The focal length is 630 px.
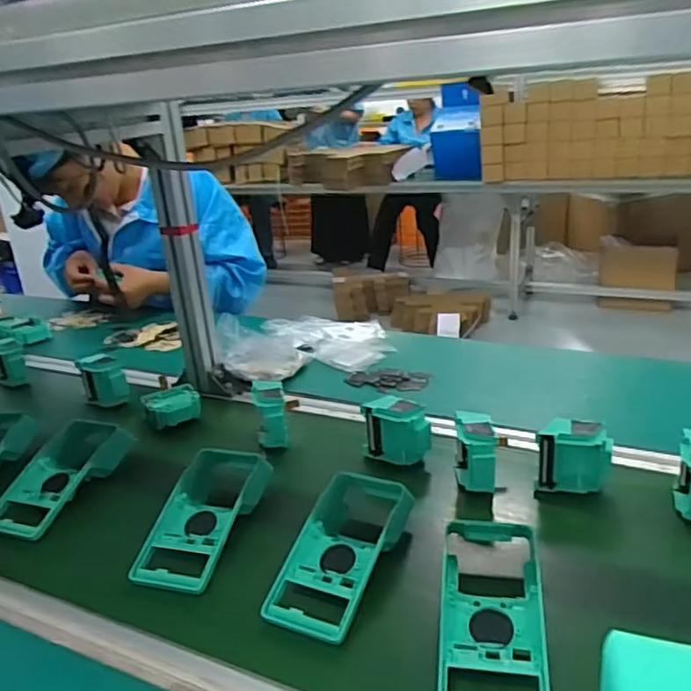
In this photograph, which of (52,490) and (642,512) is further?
(52,490)

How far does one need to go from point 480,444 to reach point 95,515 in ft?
1.598

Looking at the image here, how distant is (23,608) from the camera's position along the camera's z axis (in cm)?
60.9

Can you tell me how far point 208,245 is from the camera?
1487mm

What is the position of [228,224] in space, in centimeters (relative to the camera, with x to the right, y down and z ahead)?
(-28.7, -29.6, 154.1)

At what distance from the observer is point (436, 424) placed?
2.773ft

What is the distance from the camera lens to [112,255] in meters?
1.469

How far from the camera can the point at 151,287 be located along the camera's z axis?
58.28 inches

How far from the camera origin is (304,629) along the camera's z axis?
548 mm

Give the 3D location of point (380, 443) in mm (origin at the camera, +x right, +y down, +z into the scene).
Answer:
(45, 128, 825)

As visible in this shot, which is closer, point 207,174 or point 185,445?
point 185,445

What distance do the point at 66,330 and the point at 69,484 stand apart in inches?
30.61

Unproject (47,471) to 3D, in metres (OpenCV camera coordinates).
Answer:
(-0.387, 0.164, 0.818)

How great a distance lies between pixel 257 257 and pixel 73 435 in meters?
0.810

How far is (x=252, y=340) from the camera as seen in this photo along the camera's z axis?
1.065 m

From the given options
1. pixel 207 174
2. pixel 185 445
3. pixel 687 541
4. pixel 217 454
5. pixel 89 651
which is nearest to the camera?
pixel 89 651

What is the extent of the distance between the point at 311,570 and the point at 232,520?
11.8cm

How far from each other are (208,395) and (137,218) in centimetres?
62.8

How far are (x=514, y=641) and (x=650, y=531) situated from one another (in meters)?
0.231

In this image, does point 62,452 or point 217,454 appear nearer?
point 217,454

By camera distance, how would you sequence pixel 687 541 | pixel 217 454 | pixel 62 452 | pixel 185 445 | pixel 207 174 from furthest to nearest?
1. pixel 207 174
2. pixel 185 445
3. pixel 62 452
4. pixel 217 454
5. pixel 687 541

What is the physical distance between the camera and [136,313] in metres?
1.475

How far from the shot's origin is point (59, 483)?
32.25 inches
